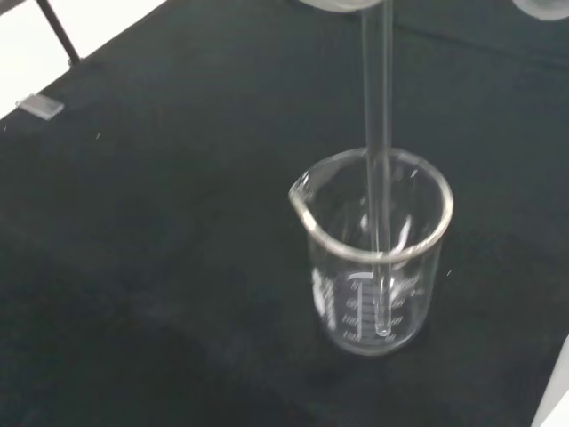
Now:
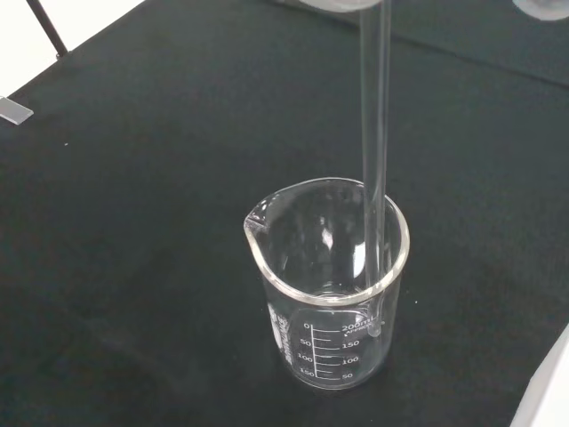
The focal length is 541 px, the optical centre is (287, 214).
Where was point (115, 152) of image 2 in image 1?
[146, 142]
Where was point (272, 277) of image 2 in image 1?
[322, 239]
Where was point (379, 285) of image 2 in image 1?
[424, 245]
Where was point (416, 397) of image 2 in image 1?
[455, 359]
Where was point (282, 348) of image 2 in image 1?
[324, 314]
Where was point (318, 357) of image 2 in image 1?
[364, 317]
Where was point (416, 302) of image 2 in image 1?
[450, 272]
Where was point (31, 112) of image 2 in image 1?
[62, 106]
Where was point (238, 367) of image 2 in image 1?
[281, 337]
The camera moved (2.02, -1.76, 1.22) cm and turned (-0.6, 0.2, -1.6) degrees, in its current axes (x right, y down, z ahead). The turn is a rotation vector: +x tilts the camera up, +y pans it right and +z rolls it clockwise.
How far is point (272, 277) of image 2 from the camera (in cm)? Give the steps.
In image 1: (322, 239)
Lens distortion: small
Without the rotation = (322, 239) rotated by (0.6, -0.2, 1.6) degrees = (319, 234)
Parallax in x = 319 − 272 = 47 px
Pixels from centre = 319 − 287 = 32 px
Depth = (focal length × move right − pixels from centre × move ahead) ÷ parallax = (541 × 2.02 − 32 × 1.22) ÷ 47 = (1092.82 − 39.04) ÷ 47 = 1053.78 ÷ 47 = 22.4 cm
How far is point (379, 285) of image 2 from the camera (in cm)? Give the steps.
In image 1: (424, 245)
Lens distortion: small
Without the rotation = (424, 245) rotated by (0.6, -0.2, 1.6) degrees = (421, 243)
Parallax in x = 421 − 379 = 42 px
Pixels from centre = 421 − 287 = 134 px
Depth = (focal length × move right − pixels from centre × move ahead) ÷ parallax = (541 × 2.02 − 134 × 1.22) ÷ 42 = (1092.82 − 163.48) ÷ 42 = 929.34 ÷ 42 = 22.1 cm
